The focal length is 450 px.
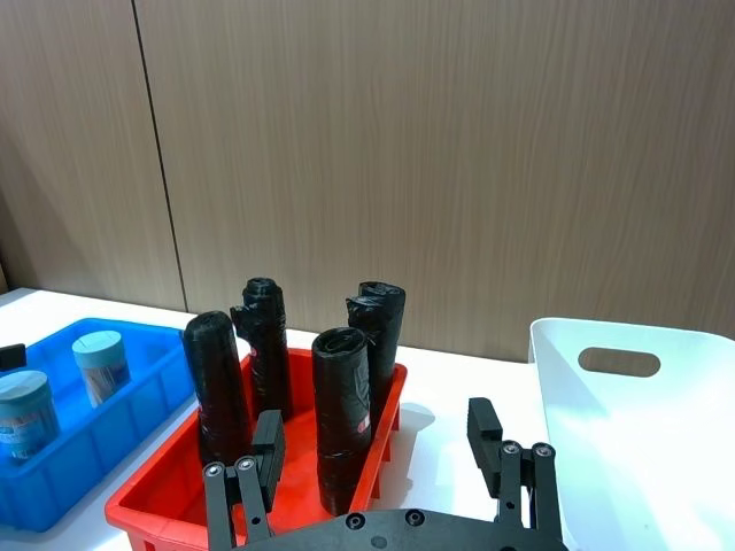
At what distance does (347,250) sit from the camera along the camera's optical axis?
637 millimetres

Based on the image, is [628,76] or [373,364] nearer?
[373,364]

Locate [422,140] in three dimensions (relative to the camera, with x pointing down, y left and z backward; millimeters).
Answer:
(-166, -69, -553)

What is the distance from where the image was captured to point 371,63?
21.23 inches

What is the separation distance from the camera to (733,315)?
51.4cm

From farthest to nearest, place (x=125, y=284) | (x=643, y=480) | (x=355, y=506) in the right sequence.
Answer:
1. (x=125, y=284)
2. (x=643, y=480)
3. (x=355, y=506)

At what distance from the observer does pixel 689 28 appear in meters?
0.437

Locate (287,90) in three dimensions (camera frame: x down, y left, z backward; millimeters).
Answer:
(-241, 101, -582)

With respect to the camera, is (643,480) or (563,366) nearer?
(643,480)

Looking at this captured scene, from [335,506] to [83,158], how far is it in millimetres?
667

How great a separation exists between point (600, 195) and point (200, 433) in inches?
19.13

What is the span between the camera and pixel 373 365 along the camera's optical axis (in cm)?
43.7

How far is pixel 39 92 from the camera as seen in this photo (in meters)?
0.698

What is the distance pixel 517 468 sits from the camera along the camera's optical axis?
13.0 centimetres

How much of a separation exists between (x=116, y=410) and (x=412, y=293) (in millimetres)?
378

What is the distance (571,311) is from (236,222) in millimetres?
484

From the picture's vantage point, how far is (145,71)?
2.077 ft

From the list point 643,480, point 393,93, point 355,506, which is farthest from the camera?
point 393,93

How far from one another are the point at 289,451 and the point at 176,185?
44.3 centimetres

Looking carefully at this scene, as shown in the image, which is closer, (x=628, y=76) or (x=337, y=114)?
(x=628, y=76)

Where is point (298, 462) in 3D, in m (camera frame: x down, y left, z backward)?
(0.185, 0.067, -0.447)

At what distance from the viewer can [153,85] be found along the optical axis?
0.639 meters

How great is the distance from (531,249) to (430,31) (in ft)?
0.925
